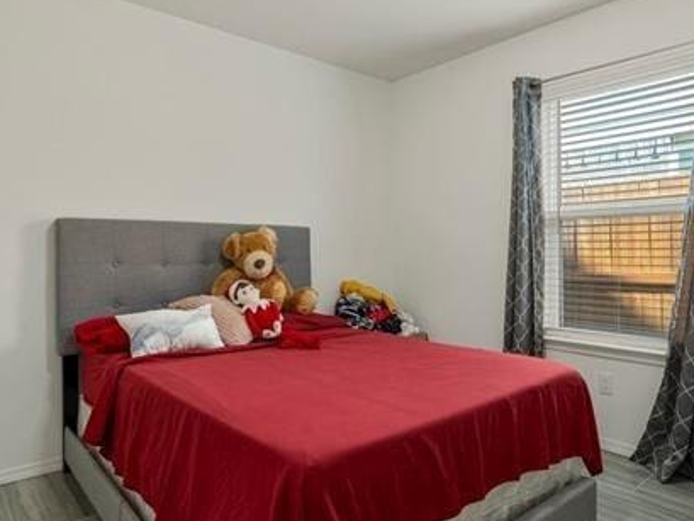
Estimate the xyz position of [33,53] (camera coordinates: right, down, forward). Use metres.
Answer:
(-1.54, -1.02, 2.63)

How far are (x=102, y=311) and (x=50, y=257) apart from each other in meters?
0.37

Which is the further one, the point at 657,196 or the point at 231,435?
the point at 657,196

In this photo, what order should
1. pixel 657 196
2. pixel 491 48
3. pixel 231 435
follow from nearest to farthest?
pixel 231 435 → pixel 657 196 → pixel 491 48

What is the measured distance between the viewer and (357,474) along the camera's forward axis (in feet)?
4.28

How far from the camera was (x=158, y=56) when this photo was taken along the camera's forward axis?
300 cm

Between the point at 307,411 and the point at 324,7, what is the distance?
230cm

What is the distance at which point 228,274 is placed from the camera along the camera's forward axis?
3091mm

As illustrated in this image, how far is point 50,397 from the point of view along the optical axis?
2747 mm

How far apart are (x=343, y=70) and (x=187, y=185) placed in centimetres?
155

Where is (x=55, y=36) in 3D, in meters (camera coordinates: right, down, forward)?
(-1.46, -1.13, 2.68)

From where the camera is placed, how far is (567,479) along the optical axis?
1964mm

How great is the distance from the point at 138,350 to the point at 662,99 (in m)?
2.86

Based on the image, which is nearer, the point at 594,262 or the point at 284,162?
the point at 594,262

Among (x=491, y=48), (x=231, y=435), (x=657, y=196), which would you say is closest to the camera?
(x=231, y=435)

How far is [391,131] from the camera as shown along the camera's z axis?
13.7 ft

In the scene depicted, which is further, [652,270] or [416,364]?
[652,270]

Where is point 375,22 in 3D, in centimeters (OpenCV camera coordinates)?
(18, -143, 309)

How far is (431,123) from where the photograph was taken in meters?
3.83

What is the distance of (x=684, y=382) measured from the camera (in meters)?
2.41

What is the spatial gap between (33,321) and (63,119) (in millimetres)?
1023

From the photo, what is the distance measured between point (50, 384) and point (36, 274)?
56 centimetres

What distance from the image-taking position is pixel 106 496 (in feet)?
6.75
